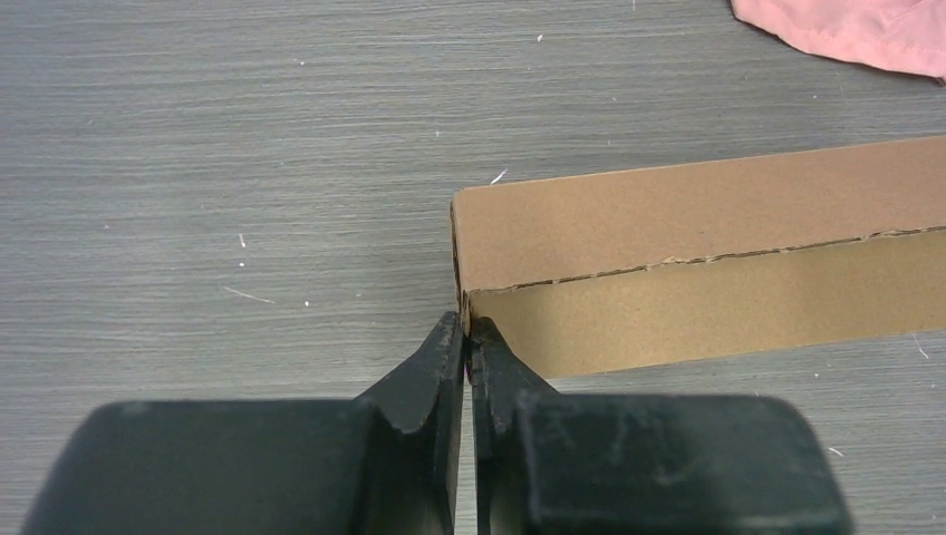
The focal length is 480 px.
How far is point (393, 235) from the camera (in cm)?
34.6
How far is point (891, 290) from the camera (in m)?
0.16
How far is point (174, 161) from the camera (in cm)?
35.5
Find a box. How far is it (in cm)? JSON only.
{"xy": [731, 295], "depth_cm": 15.9}
